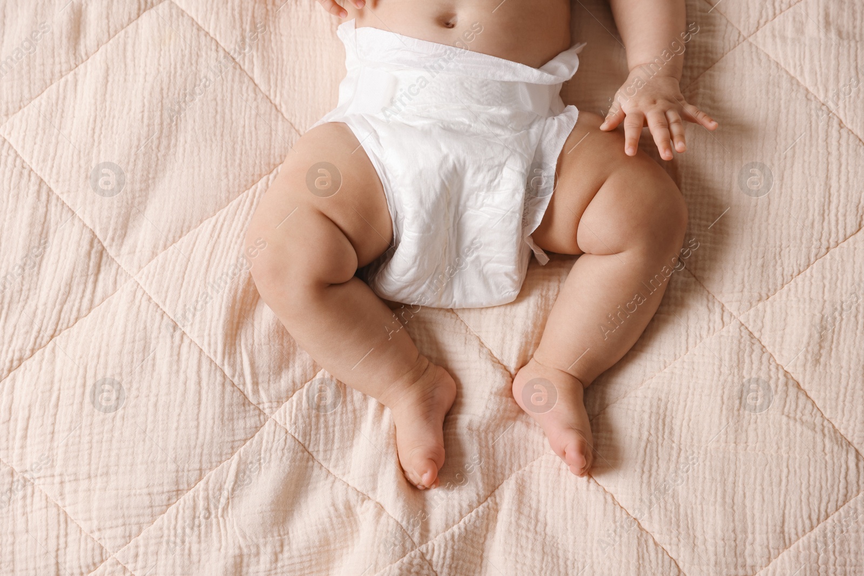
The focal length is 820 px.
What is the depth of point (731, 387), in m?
0.612
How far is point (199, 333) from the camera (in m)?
0.626
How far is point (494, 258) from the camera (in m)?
0.619
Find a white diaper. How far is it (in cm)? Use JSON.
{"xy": [454, 160], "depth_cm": 59.7}
